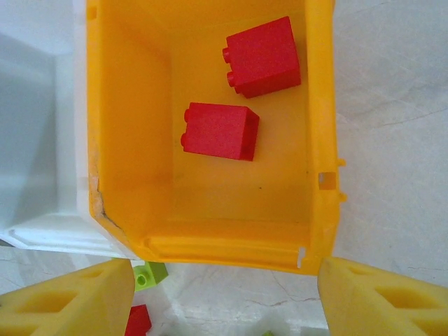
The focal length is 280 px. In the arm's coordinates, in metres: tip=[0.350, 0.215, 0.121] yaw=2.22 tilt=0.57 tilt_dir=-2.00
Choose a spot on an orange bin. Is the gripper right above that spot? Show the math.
Orange bin: at (322, 140)
Spot straight below the gripper: (259, 233)
Error right in the image ~ 0.034 m
Error up in the image ~ 0.046 m
Image right, in the arm's axes = (cos(yaw), sin(yaw)) = (cos(2.22), sin(2.22)) = (-0.605, 0.797)
Image up, in the arm's axes = (-sin(yaw), cos(yaw)) = (-0.797, -0.605)
Move = error right * image right + error up * image up = 0.034 * (-0.605, 0.797) + 0.046 * (-0.797, -0.605) = (-0.057, -0.001) m
Target = tip + move = (0.350, 0.215) + (-0.057, -0.001) = (0.293, 0.214) m
Length of the move = sqrt((-0.057)**2 + (-0.001)**2) = 0.057 m
Lined up (within 0.02 m)? 0.057 >= 0.02, so no
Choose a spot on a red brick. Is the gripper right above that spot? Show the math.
Red brick: at (138, 320)
Spot straight below the gripper: (259, 233)
Error right in the image ~ -0.101 m
Error up in the image ~ -0.079 m
Image right, in the arm's axes = (cos(yaw), sin(yaw)) = (cos(2.22), sin(2.22)) = (-0.605, 0.797)
Image up, in the arm's axes = (-sin(yaw), cos(yaw)) = (-0.797, -0.605)
Move = error right * image right + error up * image up = -0.101 * (-0.605, 0.797) + (-0.079) * (-0.797, -0.605) = (0.124, -0.033) m
Target = tip + move = (0.350, 0.215) + (0.124, -0.033) = (0.474, 0.182) m
Length of the move = sqrt(0.124**2 + (-0.033)**2) = 0.128 m
Lined up (within 0.02 m)? 0.128 >= 0.02, so no
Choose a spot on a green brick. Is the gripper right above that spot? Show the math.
Green brick: at (150, 273)
Spot straight below the gripper: (259, 233)
Error right in the image ~ -0.085 m
Error up in the image ~ -0.038 m
Image right, in the arm's axes = (cos(yaw), sin(yaw)) = (cos(2.22), sin(2.22)) = (-0.605, 0.797)
Image up, in the arm's axes = (-sin(yaw), cos(yaw)) = (-0.797, -0.605)
Move = error right * image right + error up * image up = -0.085 * (-0.605, 0.797) + (-0.038) * (-0.797, -0.605) = (0.082, -0.045) m
Target = tip + move = (0.350, 0.215) + (0.082, -0.045) = (0.432, 0.170) m
Length of the move = sqrt(0.082**2 + (-0.045)**2) = 0.094 m
Lined up (within 0.02 m)? 0.094 >= 0.02, so no
